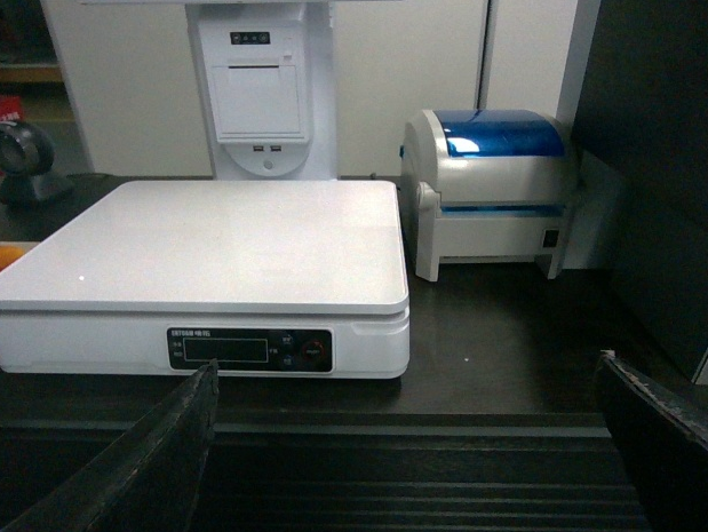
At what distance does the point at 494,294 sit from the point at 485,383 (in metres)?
0.148

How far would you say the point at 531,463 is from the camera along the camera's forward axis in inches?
15.45

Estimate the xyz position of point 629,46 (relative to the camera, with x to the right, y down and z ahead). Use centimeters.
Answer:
(22.8, -18.2, 38.3)

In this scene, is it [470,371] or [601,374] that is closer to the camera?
[601,374]

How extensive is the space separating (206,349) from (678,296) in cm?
40.7

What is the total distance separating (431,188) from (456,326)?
0.147m

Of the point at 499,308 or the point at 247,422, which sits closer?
the point at 247,422

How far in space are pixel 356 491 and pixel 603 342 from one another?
0.273 metres

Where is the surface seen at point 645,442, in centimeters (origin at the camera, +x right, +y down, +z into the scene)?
(5.2, 3.1, 8.1)

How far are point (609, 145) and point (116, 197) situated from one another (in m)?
0.537

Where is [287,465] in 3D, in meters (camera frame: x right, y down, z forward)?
(-0.056, 0.169, 0.390)

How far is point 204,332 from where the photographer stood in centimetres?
35.9

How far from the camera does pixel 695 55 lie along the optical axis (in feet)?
1.017

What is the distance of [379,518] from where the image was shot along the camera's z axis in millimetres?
418

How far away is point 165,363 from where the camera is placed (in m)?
0.373

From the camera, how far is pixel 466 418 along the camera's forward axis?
0.371 metres

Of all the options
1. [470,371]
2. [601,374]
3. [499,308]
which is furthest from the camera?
[499,308]

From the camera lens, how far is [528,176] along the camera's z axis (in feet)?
1.581

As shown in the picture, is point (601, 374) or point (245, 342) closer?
point (601, 374)

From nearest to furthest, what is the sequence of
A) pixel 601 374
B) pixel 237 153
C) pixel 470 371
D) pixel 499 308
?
1. pixel 601 374
2. pixel 470 371
3. pixel 499 308
4. pixel 237 153

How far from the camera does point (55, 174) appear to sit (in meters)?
0.792

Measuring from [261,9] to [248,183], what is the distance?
203mm

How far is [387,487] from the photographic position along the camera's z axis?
402 millimetres
